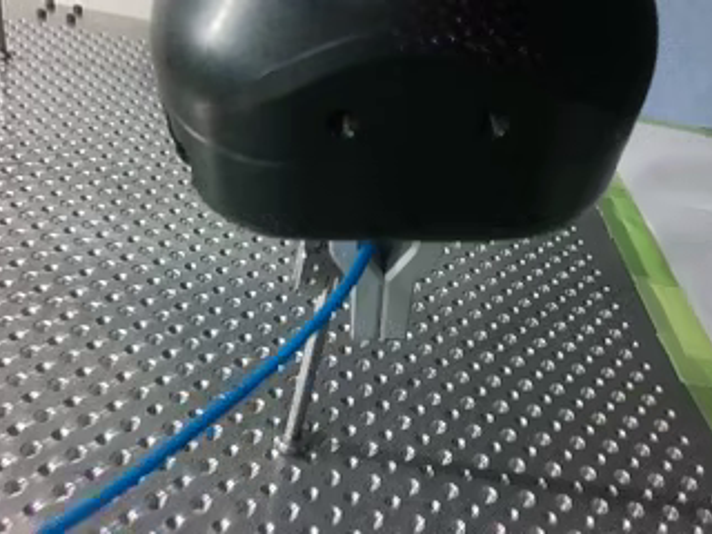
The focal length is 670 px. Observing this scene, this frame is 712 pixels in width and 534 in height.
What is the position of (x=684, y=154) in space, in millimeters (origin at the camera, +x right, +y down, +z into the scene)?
(365, -125, 775)

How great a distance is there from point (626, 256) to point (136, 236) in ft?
1.252

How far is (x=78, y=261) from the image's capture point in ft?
1.360

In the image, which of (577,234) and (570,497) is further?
(577,234)

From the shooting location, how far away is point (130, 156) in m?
0.522

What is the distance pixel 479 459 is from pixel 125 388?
0.189m

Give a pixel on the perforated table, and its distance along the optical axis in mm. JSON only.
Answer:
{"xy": [18, 277], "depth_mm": 391}

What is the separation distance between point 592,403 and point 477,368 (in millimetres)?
71

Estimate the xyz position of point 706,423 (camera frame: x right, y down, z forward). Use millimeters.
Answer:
(212, 95, 416)

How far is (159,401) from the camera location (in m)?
0.340

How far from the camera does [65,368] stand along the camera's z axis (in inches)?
13.58

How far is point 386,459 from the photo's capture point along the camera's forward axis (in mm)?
342

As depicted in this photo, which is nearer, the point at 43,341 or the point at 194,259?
the point at 43,341

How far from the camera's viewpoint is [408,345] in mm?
414

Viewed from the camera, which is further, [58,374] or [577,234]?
[577,234]

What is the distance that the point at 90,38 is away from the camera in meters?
0.684

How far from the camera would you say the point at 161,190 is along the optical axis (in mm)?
496

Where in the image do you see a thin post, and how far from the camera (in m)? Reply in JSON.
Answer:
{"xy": [305, 370], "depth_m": 0.305}

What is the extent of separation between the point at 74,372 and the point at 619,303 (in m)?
0.372
